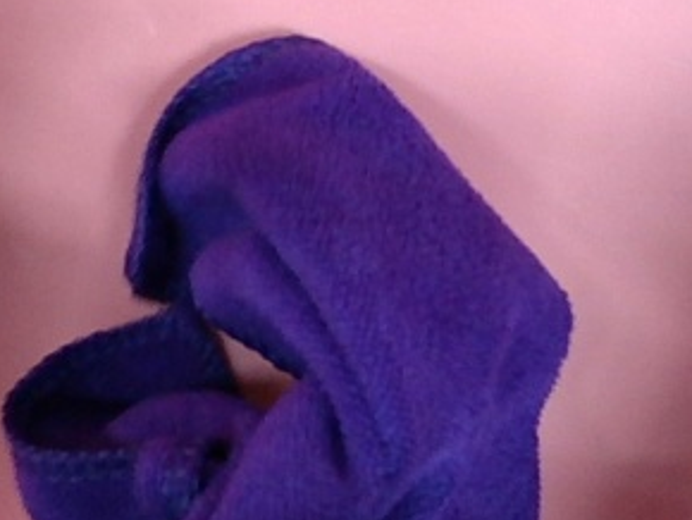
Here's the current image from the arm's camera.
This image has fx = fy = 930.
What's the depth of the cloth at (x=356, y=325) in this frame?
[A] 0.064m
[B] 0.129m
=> B
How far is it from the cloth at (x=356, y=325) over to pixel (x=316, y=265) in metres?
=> 0.010m
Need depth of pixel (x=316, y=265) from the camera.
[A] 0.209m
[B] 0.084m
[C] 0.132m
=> C
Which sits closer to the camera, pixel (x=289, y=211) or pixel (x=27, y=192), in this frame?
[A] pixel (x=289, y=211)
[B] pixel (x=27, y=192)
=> A
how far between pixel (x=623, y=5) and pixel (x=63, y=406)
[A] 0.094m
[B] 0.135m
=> B
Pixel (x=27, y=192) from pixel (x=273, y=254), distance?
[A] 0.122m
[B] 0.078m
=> B
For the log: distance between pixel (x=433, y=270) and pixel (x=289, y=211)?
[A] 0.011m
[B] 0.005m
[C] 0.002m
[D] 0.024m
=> D
